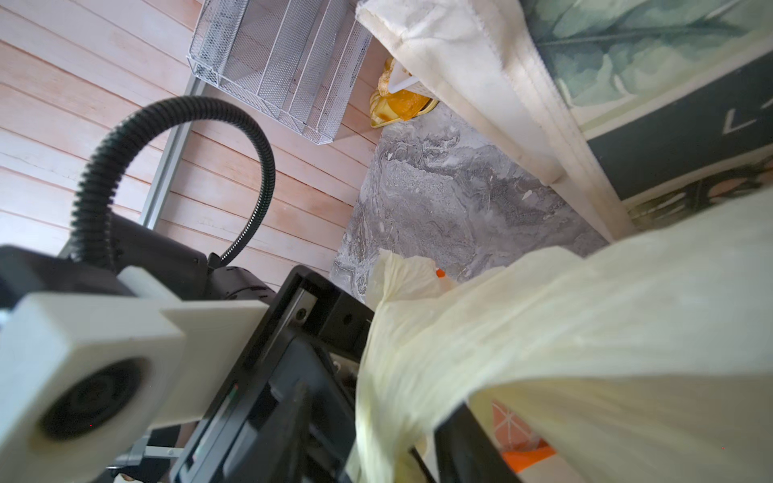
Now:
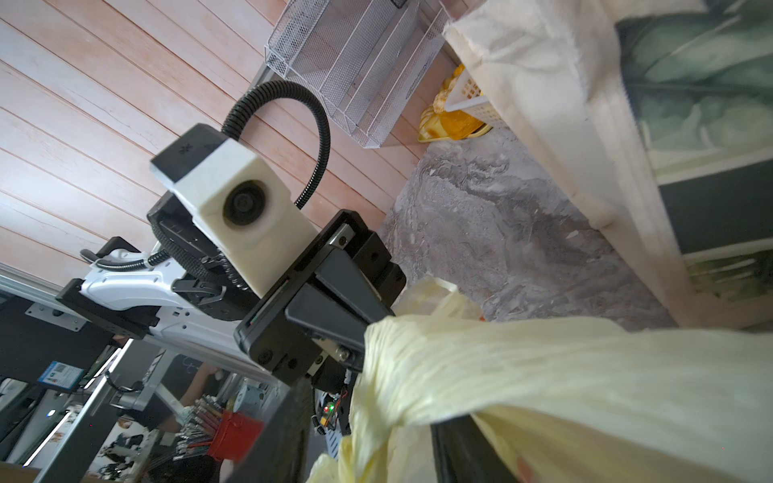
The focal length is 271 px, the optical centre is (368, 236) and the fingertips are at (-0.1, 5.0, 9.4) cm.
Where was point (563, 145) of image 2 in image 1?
[499, 112]
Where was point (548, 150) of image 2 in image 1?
[487, 119]
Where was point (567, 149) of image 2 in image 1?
[503, 115]
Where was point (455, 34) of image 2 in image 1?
[369, 16]
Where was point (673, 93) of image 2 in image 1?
[582, 46]
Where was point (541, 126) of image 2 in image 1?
[475, 97]
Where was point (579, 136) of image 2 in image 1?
[510, 102]
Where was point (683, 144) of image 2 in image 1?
[601, 96]
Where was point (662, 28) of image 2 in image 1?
out of view
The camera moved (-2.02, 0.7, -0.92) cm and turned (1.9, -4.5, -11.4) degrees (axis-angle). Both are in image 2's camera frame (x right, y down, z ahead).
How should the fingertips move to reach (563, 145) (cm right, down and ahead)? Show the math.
Same point in image 1: (499, 112)
Lens distortion: small, but non-square pixels can throw off triangulation
Estimated depth ≈ 21.1 cm
Right of the camera ≈ 15.4 cm
Down from the camera ≈ -6.7 cm
From the fingertips = (right, down, depth) − fingertips = (15.4, -6.7, 21.1) − (-0.1, 5.0, 9.4) = (15.5, -11.7, 11.7) cm
Is that point where the fingertips would close? no
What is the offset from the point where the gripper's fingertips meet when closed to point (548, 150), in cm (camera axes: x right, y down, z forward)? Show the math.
Same point in image 1: (487, 119)
Lens distortion: small, but non-square pixels can throw off triangulation
Estimated depth ≈ 22.5 cm
Right of the camera ≈ 15.1 cm
Down from the camera ≈ -6.8 cm
From the fingertips = (right, down, depth) − fingertips = (15.1, -6.8, 22.5) − (-0.1, 5.0, 9.4) = (15.2, -11.8, 13.1) cm
Is that point where the fingertips would close? no
